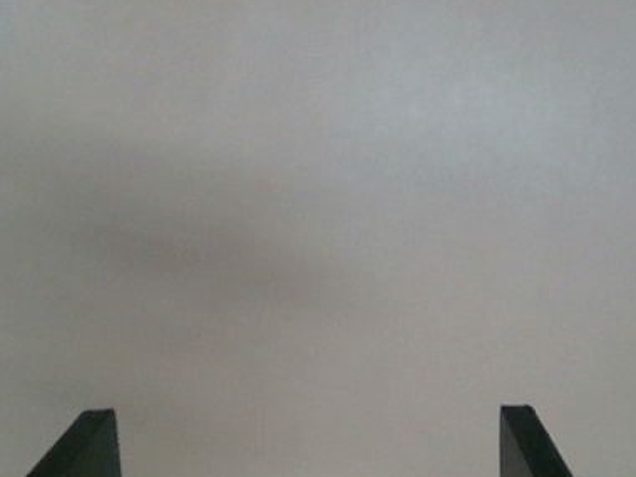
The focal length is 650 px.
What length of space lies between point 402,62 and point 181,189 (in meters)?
0.218

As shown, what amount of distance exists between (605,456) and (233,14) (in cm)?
51.1

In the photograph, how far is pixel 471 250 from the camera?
56.1 cm

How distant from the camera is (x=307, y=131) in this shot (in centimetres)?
55.0

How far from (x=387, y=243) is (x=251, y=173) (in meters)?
0.132

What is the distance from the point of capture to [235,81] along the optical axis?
0.545m

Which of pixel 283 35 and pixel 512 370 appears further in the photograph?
pixel 512 370

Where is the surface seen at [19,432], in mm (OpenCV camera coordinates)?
(-265, 172, 605)

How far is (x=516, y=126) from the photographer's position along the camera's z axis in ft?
1.777

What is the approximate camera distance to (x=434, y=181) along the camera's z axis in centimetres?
55.2

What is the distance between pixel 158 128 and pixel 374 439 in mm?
333

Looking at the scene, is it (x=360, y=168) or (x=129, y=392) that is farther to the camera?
(x=129, y=392)

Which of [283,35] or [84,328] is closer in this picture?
[283,35]

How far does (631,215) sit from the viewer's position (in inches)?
21.66

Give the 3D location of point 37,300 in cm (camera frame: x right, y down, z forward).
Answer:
(-24.5, 5.3, 58.5)

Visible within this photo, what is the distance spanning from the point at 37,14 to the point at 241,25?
173mm

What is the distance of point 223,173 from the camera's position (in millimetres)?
559

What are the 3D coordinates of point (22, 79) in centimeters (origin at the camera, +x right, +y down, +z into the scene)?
(-25.1, -13.6, 55.3)

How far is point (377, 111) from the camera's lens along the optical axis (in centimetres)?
54.4

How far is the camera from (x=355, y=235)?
563mm

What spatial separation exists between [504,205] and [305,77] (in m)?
0.203
